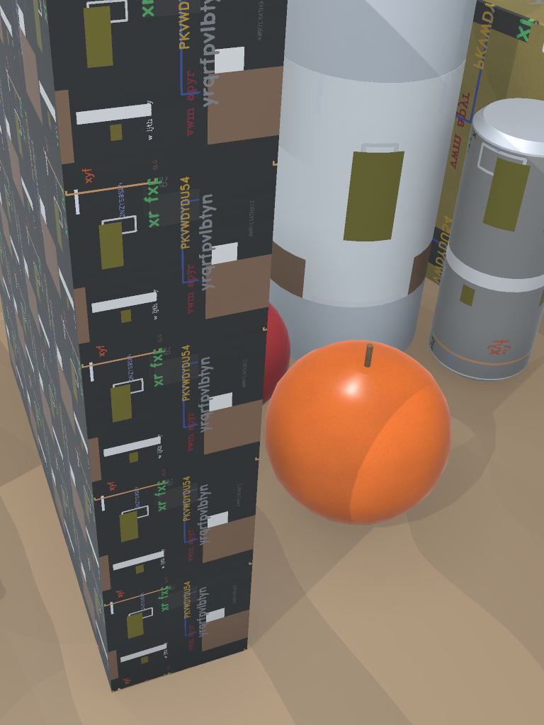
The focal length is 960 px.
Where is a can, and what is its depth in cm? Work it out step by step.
Pixel: (495, 247)
Edges: (475, 379), (530, 99)
Span in pixels = √((530 - 475)² + (379 - 99)²) = 285 px
True span ≈ 13.9 cm
Depth = focal length × true span / span in pixels = 960 × 13.9 / 285 = 46.8 cm
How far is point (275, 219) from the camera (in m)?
0.463
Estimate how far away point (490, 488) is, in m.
0.436
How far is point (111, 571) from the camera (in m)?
0.305
